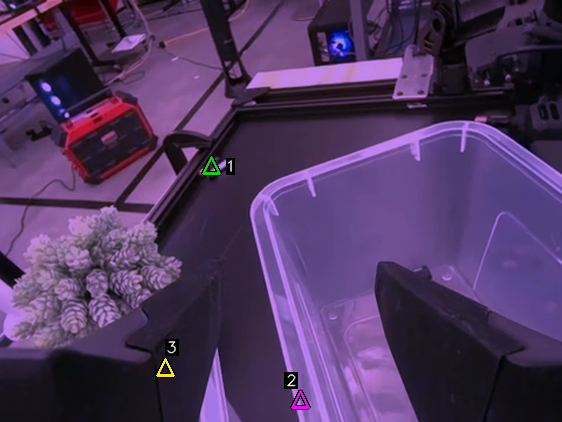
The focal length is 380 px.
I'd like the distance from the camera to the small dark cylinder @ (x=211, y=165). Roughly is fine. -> The camera is 24 inches from the small dark cylinder @ (x=211, y=165).
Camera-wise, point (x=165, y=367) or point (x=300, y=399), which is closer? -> Point (x=165, y=367), it seems.
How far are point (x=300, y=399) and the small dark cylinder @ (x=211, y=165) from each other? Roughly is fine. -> The distance is about 19 inches.
